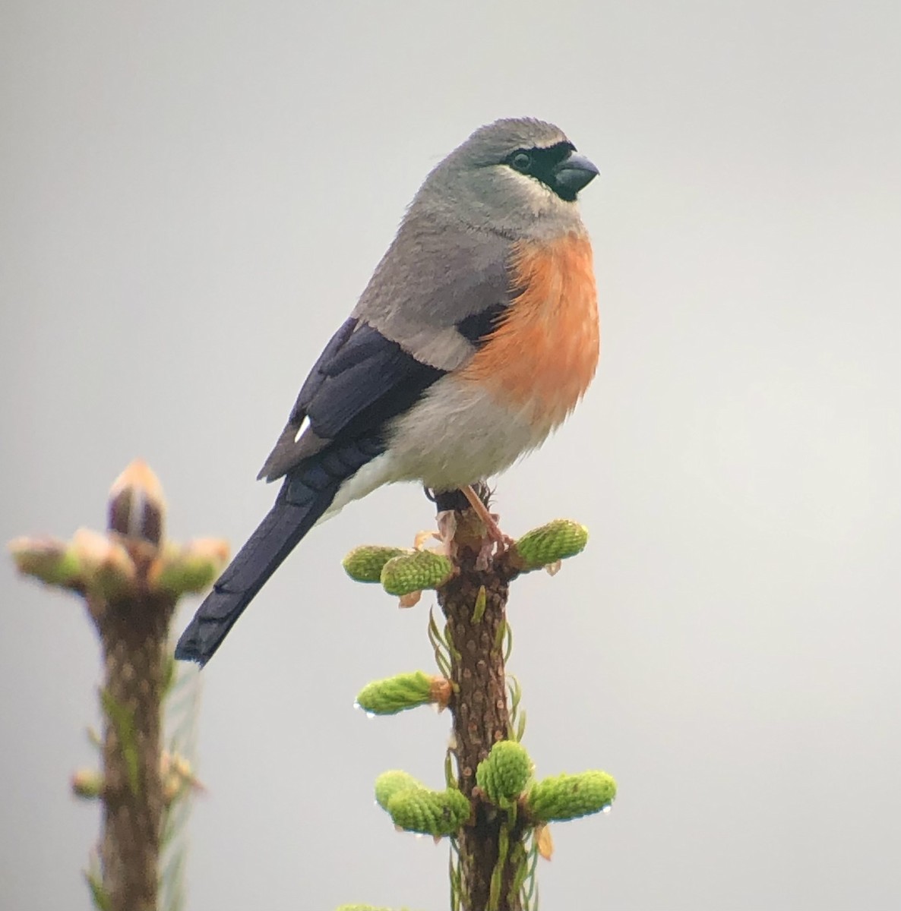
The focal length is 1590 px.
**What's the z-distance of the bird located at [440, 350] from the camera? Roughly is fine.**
0.37 meters

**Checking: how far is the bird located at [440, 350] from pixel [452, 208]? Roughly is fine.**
0.04 meters

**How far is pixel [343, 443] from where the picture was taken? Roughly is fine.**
0.36 meters

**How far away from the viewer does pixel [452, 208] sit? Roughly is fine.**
0.39 meters

